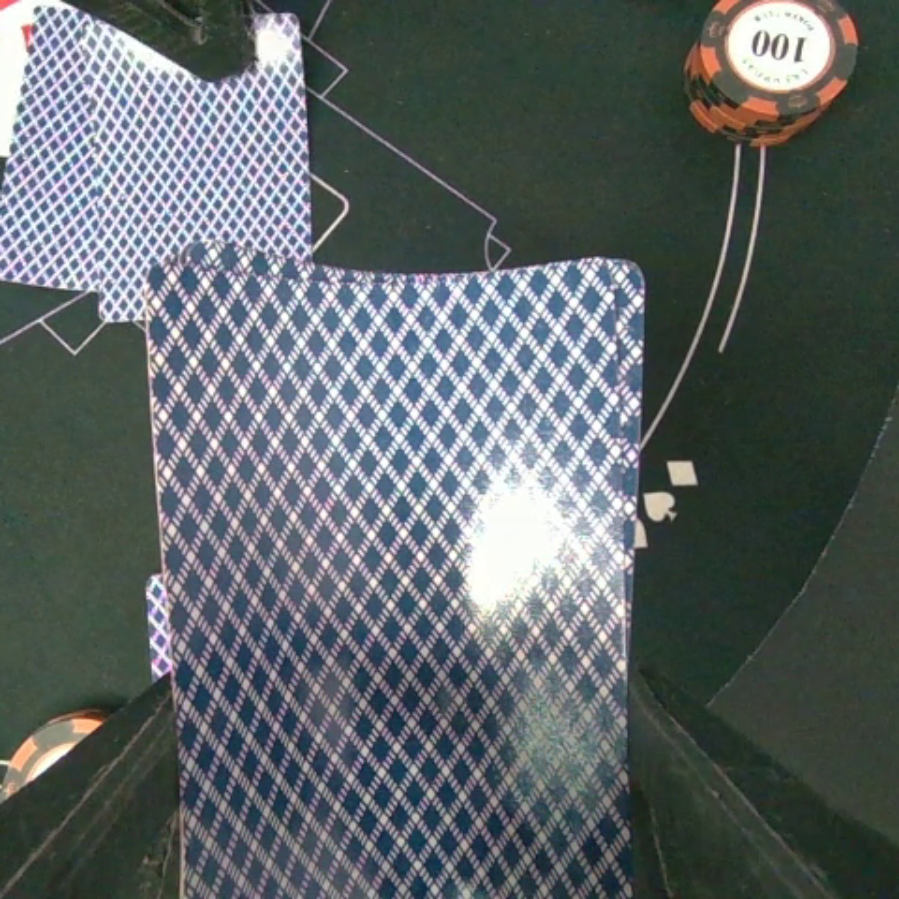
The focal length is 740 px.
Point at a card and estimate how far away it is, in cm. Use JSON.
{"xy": [394, 459], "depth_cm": 8.4}
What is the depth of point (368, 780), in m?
0.084
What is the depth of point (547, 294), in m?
0.086
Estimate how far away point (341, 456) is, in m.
0.084
